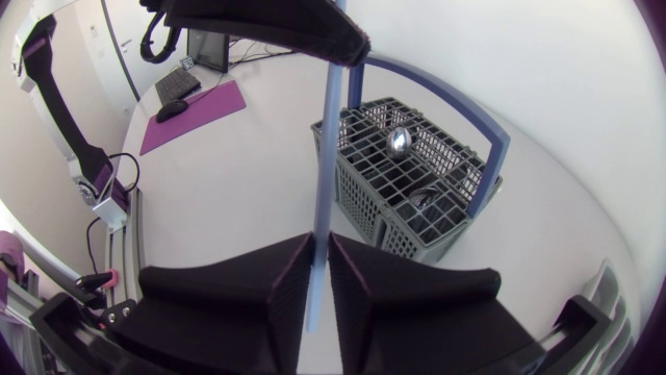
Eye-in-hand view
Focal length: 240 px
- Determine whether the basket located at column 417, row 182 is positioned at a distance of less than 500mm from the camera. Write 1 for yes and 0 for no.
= 1
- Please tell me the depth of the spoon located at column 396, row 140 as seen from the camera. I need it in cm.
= 25.0
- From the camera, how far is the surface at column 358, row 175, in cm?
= 24.7
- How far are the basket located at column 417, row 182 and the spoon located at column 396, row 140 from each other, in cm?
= 5.2
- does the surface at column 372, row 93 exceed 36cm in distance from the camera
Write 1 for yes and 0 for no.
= 1
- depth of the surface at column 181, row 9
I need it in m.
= 0.063
